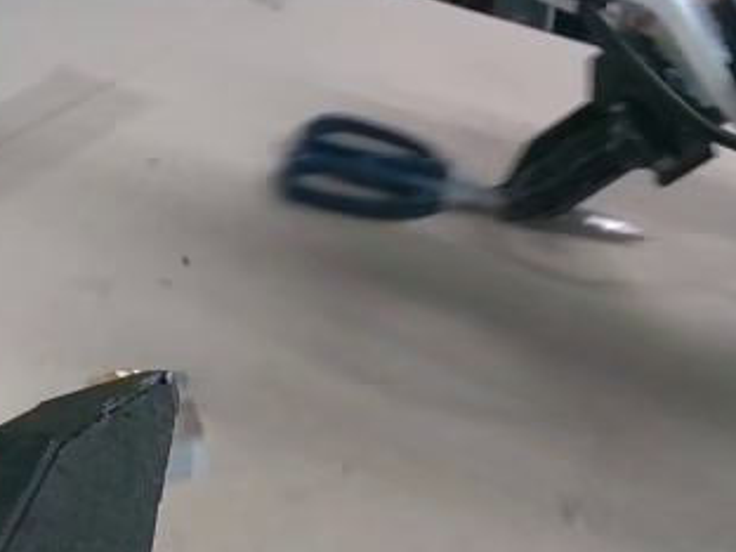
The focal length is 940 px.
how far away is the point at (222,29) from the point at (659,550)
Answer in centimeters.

Around 42.9 centimetres, point to point.

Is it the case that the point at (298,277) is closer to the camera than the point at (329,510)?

no

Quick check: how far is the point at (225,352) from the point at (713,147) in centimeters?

Around 20.8 centimetres.

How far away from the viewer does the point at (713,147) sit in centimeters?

Estimated at 37.2 centimetres.

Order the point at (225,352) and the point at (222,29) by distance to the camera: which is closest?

The point at (225,352) sits closer.

